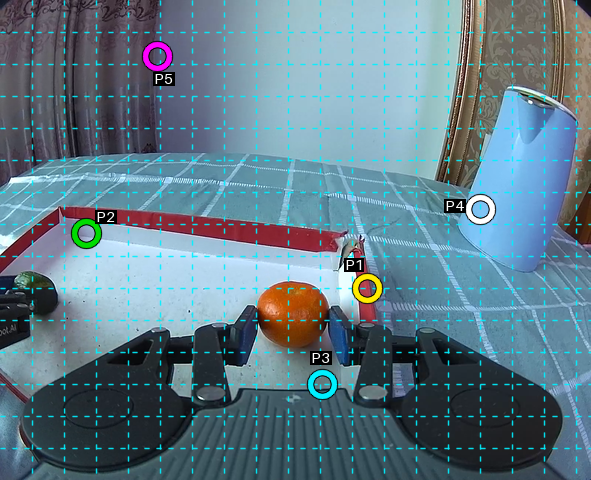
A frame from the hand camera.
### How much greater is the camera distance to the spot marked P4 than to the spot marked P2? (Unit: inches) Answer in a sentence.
The additional distance from the camera to the spot marked P4, beyond the spot marked P2, is 2.7 inches.

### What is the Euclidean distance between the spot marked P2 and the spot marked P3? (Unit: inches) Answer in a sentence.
distance from the spot marked P2 to the spot marked P3 is roughly 10.8 inches

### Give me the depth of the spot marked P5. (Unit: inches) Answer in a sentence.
The camera sees the spot marked P5 at a depth of 36.3 inches.

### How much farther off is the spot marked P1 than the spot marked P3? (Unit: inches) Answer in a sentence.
The depth of the spot marked P1 exceeds that of the spot marked P3 by 1.1 inches.

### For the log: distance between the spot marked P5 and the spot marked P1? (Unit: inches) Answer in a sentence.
Taking depth into account, the spot marked P5 and the spot marked P1 are 52.3 inches apart.

